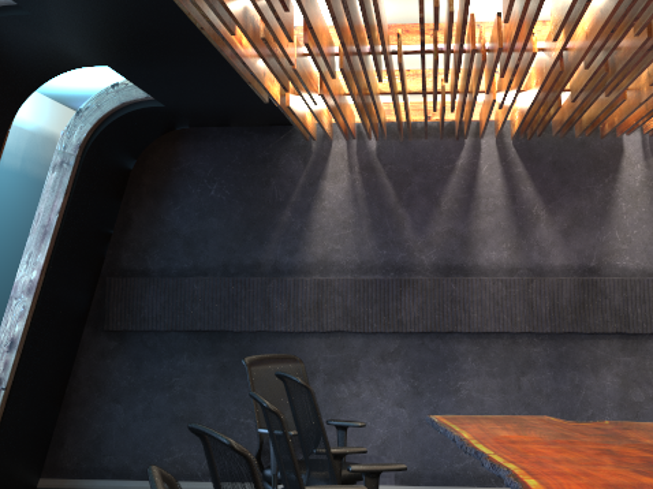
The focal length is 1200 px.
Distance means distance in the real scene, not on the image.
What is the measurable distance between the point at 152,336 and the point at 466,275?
110 inches

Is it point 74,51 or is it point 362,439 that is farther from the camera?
point 362,439

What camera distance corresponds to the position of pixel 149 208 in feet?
36.0

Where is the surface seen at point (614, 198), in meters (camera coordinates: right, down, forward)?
(2.48, -0.41, 10.64)

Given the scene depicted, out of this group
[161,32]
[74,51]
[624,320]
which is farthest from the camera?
[624,320]

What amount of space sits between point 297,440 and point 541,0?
3867 mm

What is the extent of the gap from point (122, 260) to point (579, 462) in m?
5.56

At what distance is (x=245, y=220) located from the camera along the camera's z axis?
1090cm

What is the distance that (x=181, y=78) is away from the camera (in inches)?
320

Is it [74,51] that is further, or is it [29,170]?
[29,170]

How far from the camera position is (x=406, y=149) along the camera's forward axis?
425 inches

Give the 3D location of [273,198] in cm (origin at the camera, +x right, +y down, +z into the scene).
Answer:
(-47, -41, 1088)

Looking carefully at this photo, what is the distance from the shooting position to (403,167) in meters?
10.8

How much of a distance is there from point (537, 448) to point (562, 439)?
1.60 ft

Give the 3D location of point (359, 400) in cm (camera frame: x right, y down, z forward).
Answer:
(27, 127, 1077)

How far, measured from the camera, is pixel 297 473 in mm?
4991

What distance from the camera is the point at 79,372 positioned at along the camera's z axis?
36.0 feet

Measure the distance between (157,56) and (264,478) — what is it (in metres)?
2.71

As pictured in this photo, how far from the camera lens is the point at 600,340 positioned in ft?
34.8

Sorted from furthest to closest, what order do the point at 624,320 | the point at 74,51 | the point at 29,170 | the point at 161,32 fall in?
the point at 29,170
the point at 624,320
the point at 74,51
the point at 161,32

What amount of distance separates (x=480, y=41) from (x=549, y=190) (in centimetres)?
384

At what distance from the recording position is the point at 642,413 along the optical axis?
416 inches

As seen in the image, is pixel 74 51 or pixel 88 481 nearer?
pixel 74 51
